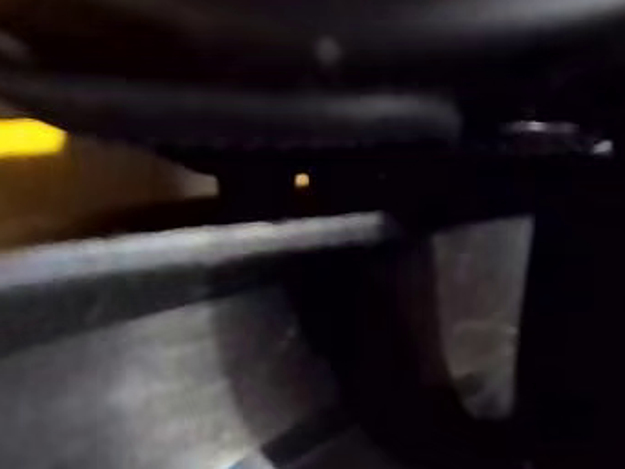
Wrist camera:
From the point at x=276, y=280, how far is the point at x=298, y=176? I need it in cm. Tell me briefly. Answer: Straight line: 1.4 cm.
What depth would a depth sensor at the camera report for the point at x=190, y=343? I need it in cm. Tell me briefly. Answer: Estimated at 7.1 cm.
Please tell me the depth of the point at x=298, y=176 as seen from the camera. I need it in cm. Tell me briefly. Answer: Estimated at 7.4 cm.
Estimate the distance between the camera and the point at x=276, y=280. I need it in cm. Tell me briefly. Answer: Depth: 7.2 cm.
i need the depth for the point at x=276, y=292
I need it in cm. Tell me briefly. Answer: 7.3 cm.
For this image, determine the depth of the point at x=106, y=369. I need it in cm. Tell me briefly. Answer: 6.8 cm, roughly.
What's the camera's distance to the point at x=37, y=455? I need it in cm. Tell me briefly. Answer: 6.5 cm, roughly.
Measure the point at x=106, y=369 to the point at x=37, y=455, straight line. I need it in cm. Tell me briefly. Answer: Best guess: 1.1 cm.
